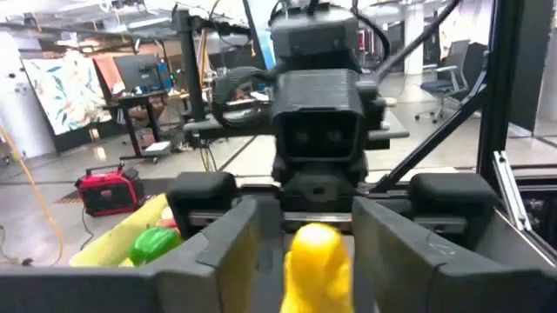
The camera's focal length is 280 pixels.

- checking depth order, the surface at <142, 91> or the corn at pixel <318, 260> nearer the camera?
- the corn at pixel <318, 260>
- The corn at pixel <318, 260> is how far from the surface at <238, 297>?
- 0.03 meters
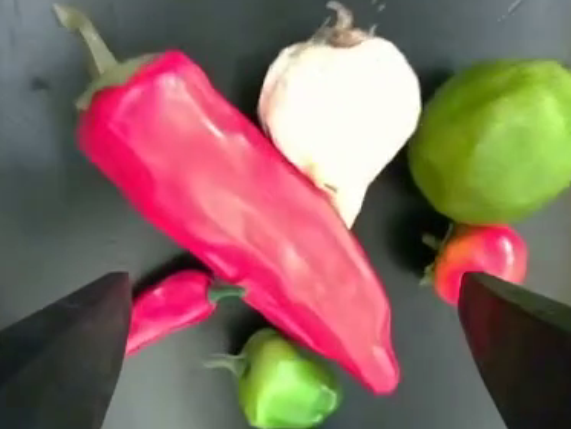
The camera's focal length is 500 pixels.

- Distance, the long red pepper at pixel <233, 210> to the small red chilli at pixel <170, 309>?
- 0.04 meters
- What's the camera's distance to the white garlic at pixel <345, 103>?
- 0.13 meters
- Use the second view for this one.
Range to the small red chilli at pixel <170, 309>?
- 0.15 meters
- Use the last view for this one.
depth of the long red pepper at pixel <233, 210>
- 0.13 meters
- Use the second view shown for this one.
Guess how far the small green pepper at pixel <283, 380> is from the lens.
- 0.15 meters
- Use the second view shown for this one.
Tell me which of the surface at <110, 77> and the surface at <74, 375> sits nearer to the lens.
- the surface at <74, 375>
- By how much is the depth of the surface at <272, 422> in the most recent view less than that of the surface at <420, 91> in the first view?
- 4.47 meters
